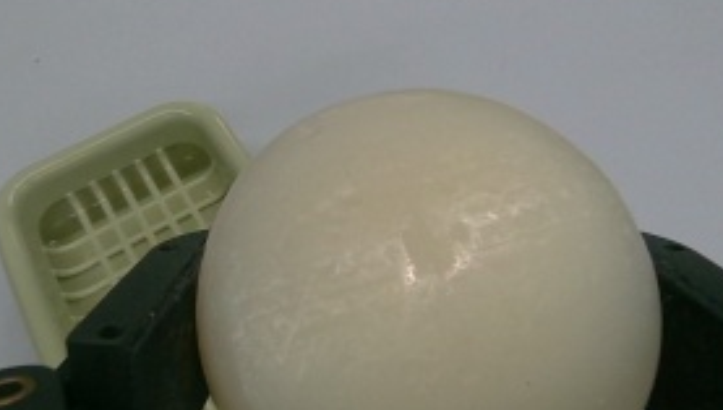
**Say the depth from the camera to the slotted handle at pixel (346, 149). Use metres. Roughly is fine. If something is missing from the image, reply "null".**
null

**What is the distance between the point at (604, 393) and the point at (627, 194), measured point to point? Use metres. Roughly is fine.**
0.18 m

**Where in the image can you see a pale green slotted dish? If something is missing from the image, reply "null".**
(113, 215)

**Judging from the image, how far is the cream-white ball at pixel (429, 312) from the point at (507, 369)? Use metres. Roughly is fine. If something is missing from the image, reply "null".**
0.01 m

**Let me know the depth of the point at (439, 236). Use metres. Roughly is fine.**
0.07 m

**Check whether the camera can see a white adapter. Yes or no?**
no

